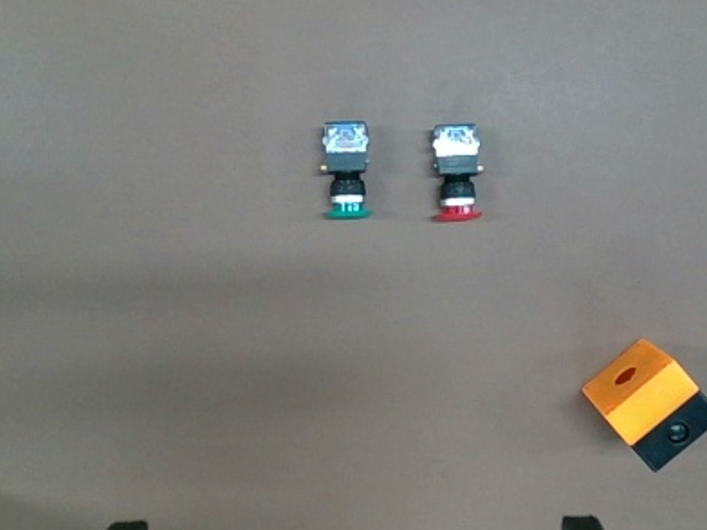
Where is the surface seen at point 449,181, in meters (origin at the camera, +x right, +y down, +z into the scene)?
(0.080, -0.069, 0.575)

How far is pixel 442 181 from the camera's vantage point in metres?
0.593

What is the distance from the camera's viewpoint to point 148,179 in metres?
0.609

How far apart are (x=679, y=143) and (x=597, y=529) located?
0.517 metres

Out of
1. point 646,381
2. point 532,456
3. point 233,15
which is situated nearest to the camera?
point 646,381

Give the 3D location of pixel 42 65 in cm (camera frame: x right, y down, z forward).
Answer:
(-25.9, -16.6, 60.1)

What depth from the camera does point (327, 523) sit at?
644 mm

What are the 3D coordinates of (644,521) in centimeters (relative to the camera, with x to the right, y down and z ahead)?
(27.0, 23.9, 62.4)

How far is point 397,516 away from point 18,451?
351 mm

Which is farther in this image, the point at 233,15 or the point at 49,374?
the point at 49,374

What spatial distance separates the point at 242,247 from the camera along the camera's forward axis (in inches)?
24.11

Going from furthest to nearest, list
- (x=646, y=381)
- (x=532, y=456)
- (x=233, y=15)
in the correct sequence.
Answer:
(x=532, y=456), (x=233, y=15), (x=646, y=381)

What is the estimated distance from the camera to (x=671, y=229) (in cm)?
58.5

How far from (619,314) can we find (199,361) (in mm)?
374

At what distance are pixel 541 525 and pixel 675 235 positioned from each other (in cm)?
29.1

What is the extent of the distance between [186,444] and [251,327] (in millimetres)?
126

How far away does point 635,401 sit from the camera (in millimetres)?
533

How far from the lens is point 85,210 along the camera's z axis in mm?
617

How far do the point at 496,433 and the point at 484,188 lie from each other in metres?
0.221

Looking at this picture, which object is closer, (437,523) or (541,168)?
(541,168)

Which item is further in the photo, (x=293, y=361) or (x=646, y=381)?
(x=293, y=361)

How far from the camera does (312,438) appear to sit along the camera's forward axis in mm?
633

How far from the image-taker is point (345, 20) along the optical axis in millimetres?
579
